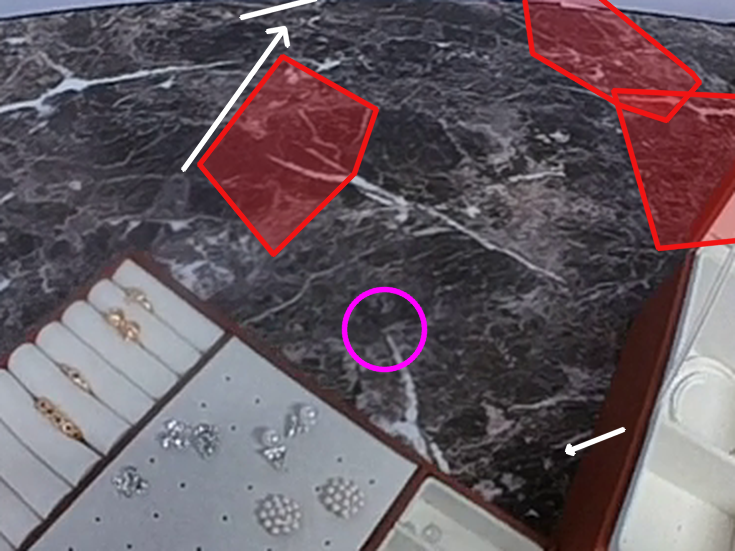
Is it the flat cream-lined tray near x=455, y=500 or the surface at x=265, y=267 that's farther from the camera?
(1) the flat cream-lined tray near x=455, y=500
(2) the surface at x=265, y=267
2

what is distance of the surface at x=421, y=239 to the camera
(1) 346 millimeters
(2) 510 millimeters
1

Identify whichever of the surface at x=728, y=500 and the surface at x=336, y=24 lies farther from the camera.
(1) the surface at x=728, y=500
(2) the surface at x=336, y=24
2

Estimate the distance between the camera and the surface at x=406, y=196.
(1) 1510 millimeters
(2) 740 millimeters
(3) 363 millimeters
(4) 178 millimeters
3

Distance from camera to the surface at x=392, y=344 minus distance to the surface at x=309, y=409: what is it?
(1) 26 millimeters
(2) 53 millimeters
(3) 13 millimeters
2

